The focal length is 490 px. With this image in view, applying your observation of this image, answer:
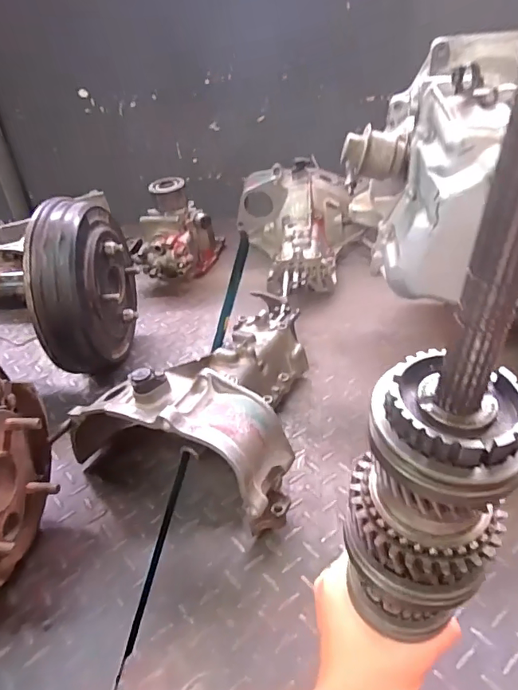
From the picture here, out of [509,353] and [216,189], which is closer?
[509,353]

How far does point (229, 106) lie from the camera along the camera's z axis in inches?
89.39

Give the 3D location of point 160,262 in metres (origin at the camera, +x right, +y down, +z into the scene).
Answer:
(-0.197, -0.165, 0.973)

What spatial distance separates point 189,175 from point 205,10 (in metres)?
0.706

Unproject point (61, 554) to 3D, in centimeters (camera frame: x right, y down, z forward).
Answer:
(-22.0, 23.4, 54.7)

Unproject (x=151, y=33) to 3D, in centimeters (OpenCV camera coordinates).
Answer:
(-48.1, -140.1, 217.7)

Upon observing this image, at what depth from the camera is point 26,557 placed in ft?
1.796

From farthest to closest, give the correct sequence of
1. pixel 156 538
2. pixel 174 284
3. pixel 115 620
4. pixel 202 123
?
pixel 202 123, pixel 174 284, pixel 156 538, pixel 115 620

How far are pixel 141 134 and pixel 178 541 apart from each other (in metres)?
2.306

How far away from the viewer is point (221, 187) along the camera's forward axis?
8.159 feet

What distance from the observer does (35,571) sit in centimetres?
53.2

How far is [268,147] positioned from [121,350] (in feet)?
6.004

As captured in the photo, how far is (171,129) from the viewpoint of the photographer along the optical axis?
7.787ft

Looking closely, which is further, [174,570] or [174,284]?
[174,284]

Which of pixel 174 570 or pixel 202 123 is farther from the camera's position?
pixel 202 123

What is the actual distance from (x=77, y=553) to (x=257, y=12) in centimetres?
221.7

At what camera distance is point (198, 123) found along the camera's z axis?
92.12 inches

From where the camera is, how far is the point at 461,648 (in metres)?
0.436

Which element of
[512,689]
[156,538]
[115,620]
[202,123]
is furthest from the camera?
[202,123]

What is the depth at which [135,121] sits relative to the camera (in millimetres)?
2389

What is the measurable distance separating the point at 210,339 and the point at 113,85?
2019mm

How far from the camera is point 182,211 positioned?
992 millimetres

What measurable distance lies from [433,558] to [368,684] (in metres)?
0.133
